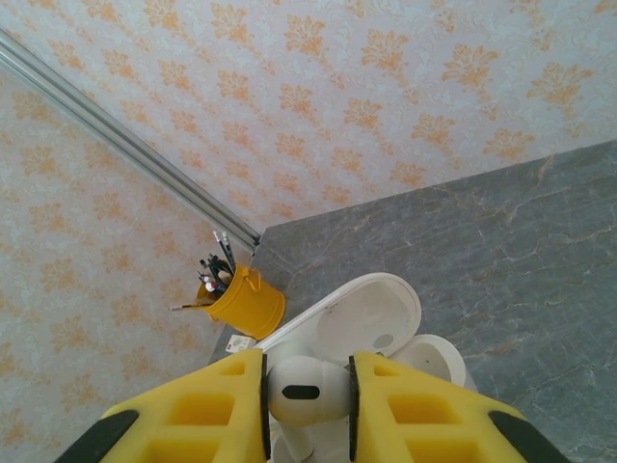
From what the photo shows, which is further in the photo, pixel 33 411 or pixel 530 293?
pixel 33 411

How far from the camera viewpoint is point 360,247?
60.0cm

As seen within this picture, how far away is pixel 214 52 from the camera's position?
497 mm

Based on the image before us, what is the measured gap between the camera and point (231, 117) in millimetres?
590

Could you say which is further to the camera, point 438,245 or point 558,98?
point 438,245

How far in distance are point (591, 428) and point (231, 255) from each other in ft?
1.502

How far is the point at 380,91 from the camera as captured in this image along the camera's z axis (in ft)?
1.541

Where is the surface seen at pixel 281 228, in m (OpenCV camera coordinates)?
(-0.066, 0.000, 0.797)

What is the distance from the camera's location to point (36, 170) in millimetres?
604

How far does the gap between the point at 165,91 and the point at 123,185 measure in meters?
0.216

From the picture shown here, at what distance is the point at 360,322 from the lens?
0.335 ft

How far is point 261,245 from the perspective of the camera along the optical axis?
0.805 meters

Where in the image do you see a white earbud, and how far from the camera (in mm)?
(305, 388), 83 mm

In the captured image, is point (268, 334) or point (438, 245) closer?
point (438, 245)

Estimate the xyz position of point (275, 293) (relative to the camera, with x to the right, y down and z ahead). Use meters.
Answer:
(-0.062, 0.109, 0.632)

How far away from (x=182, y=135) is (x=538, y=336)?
1.982ft

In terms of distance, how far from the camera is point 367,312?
4.01 inches

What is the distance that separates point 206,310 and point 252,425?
537 mm
